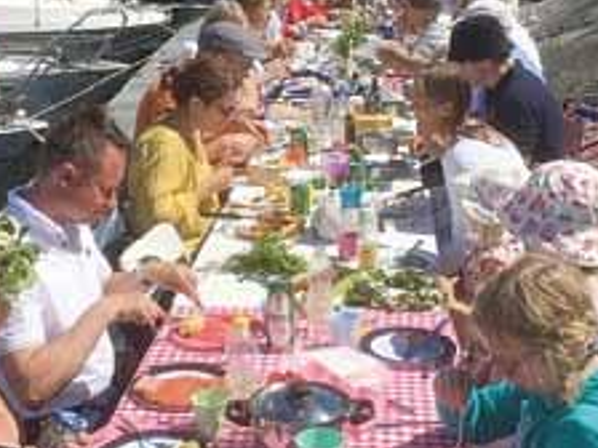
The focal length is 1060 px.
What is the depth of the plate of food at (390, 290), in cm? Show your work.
Edge pixels: (339, 290), (440, 290)
Actual size ≈ 32.8 cm
Size in the image = 440 - 339 = 101 px
Distance = focal length * actual size / size in the image = 1060 * 32.8 / 101 = 344.2 cm
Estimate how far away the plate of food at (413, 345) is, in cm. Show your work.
Edge pixels: (360, 345), (454, 350)
Actual size ≈ 27.0 cm
Size in the image = sqrt((454 - 360)^2 + (350 - 345)^2) = 94 px
Distance = focal length * actual size / size in the image = 1060 * 27.0 / 94 = 304.5 cm
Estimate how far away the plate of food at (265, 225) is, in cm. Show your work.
Edge pixels: (241, 224), (302, 222)
Actual size ≈ 24.2 cm
Size in the image = sqrt((302 - 241)^2 + (224 - 222)^2) = 61 px
Distance = focal length * actual size / size in the image = 1060 * 24.2 / 61 = 420.5 cm
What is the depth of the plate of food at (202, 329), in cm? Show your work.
Edge pixels: (171, 331), (229, 331)
Actual size ≈ 17.0 cm
Size in the image = 229 - 171 = 58 px
Distance = focal length * actual size / size in the image = 1060 * 17.0 / 58 = 310.7 cm
